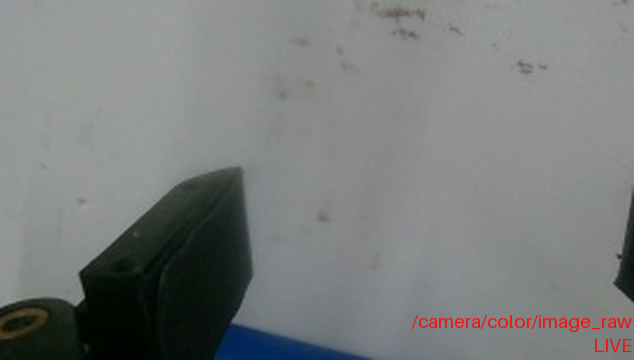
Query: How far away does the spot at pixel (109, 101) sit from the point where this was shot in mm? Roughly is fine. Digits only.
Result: 324
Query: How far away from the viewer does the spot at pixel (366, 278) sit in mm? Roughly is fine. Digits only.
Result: 311
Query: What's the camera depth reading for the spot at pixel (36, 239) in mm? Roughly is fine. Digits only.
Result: 355
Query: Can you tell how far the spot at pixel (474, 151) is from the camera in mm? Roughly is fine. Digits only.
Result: 282
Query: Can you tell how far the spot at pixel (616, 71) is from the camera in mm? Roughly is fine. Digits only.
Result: 257
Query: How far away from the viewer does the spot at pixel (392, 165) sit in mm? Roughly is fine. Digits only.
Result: 294
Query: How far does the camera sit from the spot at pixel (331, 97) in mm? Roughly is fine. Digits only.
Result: 294
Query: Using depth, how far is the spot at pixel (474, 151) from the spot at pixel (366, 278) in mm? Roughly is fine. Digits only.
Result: 101
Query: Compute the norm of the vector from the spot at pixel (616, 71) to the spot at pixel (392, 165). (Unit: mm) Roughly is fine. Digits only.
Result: 133
